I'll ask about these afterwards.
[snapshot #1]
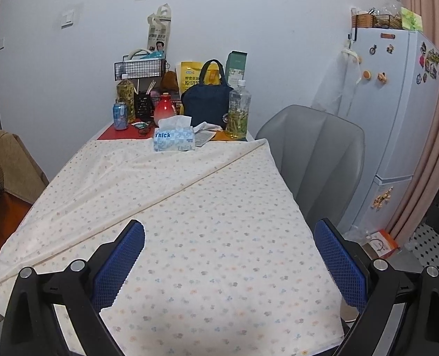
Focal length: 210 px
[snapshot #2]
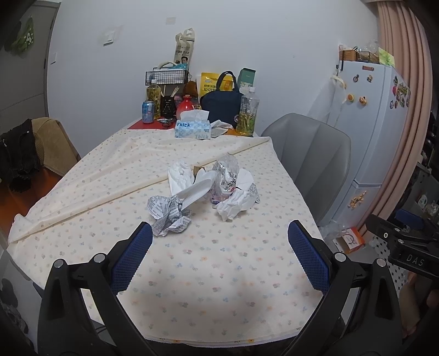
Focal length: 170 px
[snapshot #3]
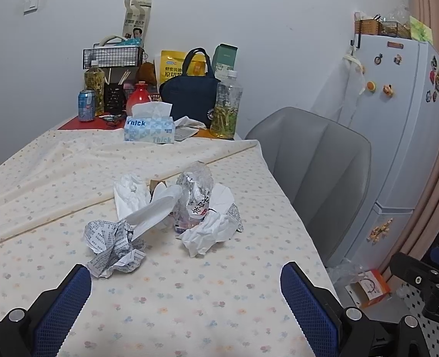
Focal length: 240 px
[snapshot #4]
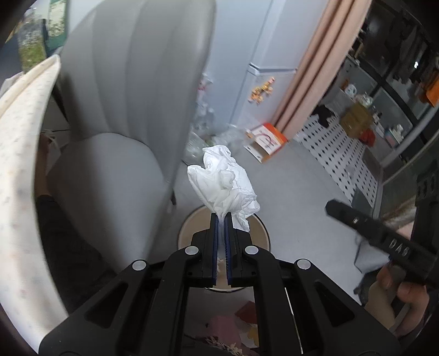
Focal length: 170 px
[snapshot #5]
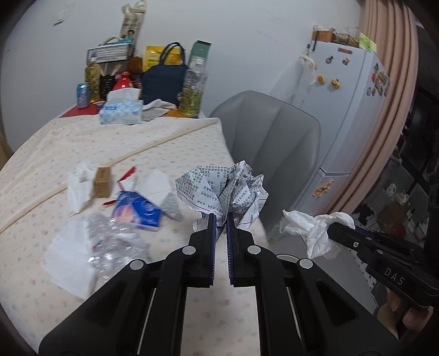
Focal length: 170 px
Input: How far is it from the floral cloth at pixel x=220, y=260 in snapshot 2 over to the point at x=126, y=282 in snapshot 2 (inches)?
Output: 7.7 inches
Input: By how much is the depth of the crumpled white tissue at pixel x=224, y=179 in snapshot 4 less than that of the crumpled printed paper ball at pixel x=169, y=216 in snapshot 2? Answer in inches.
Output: 4.8 inches
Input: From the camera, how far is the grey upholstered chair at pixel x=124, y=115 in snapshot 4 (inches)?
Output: 16.8 inches
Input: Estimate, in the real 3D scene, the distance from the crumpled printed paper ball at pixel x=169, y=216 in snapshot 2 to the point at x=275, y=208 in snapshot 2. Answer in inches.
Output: 9.2 inches
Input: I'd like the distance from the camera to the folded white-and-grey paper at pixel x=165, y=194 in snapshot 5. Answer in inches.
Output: 9.3 inches
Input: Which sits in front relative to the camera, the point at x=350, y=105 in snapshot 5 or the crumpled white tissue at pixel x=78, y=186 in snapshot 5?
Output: The crumpled white tissue at pixel x=78, y=186 in snapshot 5
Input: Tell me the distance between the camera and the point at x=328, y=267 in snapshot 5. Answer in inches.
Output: 38.9 inches
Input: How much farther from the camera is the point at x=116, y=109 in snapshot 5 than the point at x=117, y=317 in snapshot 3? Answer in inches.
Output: 8.4 inches
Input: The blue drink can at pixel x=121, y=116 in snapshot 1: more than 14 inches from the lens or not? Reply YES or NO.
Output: YES
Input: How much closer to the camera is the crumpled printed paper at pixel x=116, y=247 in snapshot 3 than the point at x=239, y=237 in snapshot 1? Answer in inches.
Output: 7.3 inches
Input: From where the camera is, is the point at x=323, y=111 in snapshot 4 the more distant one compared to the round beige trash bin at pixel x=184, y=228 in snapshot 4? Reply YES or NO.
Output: YES
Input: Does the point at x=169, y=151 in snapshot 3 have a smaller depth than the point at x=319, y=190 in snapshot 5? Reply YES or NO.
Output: YES
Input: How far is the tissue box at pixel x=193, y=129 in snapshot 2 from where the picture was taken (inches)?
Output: 24.0 inches
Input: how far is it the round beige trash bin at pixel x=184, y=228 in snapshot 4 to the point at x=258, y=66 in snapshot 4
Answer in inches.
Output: 28.0 inches
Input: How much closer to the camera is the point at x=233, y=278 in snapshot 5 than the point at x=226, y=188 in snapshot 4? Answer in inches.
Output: 2.3 inches
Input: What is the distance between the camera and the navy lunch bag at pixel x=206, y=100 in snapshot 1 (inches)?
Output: 33.1 inches
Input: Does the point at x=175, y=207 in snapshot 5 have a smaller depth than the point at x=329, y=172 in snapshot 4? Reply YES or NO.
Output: YES
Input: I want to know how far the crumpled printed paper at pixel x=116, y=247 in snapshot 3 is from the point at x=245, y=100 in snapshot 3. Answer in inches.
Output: 43.8 inches
